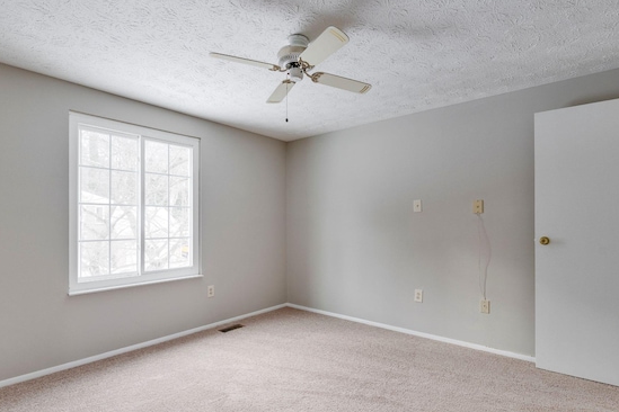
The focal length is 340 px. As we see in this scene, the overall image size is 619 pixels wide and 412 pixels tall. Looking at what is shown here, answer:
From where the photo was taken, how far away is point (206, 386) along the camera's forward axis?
2.32m

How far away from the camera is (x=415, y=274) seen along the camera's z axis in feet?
11.4

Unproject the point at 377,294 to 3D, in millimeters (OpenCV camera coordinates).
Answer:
(759, 997, 3742)

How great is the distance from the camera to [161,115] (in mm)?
3343

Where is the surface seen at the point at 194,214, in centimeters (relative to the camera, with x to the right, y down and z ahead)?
(-124, 10, 361)

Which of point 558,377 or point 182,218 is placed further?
point 182,218

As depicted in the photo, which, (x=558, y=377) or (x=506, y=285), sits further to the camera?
(x=506, y=285)

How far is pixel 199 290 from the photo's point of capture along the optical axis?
11.7 ft

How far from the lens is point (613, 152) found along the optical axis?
243 centimetres

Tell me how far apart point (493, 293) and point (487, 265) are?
0.25 metres

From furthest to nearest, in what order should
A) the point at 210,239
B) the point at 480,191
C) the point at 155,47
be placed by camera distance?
the point at 210,239 → the point at 480,191 → the point at 155,47

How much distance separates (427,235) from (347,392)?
1.78 m

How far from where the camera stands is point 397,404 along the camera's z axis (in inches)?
82.4

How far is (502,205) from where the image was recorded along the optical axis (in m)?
3.00

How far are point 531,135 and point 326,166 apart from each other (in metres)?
2.16

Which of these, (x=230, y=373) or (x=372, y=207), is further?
(x=372, y=207)

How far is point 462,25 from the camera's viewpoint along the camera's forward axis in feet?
6.52

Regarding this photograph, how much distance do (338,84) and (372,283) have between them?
236 cm

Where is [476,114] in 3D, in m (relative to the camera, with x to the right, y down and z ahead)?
(1.54, -0.85, 3.17)

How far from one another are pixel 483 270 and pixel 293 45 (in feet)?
8.19

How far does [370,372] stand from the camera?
2570 mm

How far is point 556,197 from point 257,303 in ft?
10.8

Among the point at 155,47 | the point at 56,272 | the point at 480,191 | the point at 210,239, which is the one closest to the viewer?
the point at 155,47
